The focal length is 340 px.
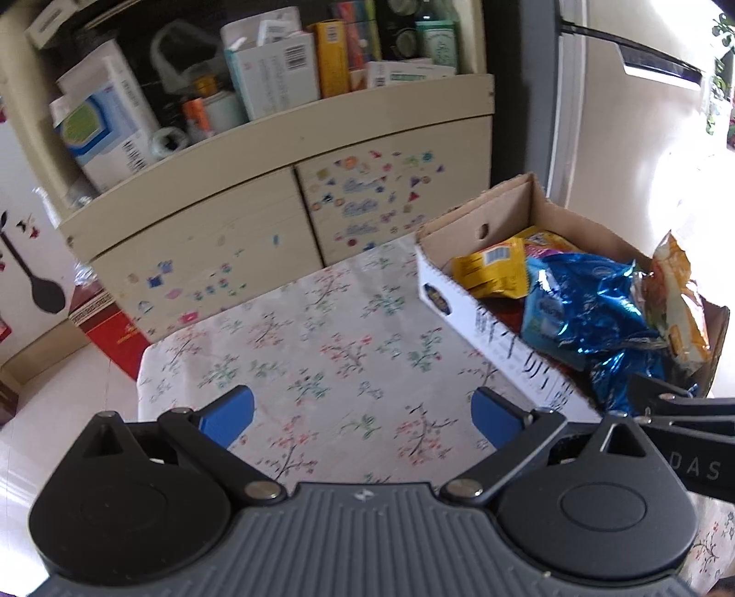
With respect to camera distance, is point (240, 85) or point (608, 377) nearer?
point (608, 377)

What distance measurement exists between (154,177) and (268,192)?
0.129 meters

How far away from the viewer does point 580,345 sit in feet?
0.741

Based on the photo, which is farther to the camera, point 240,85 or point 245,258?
point 245,258

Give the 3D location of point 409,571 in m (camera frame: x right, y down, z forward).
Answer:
(0.007, 0.041, 0.041)

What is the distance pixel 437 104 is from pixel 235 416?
39.2 centimetres

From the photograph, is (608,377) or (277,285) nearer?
(608,377)

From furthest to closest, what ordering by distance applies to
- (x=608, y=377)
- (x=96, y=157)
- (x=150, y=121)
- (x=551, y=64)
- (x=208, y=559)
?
(x=551, y=64) > (x=150, y=121) > (x=96, y=157) > (x=608, y=377) > (x=208, y=559)

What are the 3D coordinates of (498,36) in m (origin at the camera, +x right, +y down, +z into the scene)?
(0.201, -0.402, 0.358)

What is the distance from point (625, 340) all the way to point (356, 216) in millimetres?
329

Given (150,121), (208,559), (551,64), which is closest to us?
(208,559)

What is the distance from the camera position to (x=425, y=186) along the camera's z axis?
42.5 centimetres

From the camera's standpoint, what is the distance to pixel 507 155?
0.495 metres

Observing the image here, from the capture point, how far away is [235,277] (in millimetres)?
404

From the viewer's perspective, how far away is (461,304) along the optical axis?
297mm

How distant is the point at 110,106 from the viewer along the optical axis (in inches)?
9.00

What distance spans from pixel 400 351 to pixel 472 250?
0.467 feet

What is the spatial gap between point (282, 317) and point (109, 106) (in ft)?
1.053

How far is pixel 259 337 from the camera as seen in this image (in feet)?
1.269

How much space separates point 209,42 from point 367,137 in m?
0.233

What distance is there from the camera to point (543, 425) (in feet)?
0.270

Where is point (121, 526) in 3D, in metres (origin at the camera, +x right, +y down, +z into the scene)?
(-0.045, 0.041, 0.042)

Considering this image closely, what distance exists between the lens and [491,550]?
44 millimetres
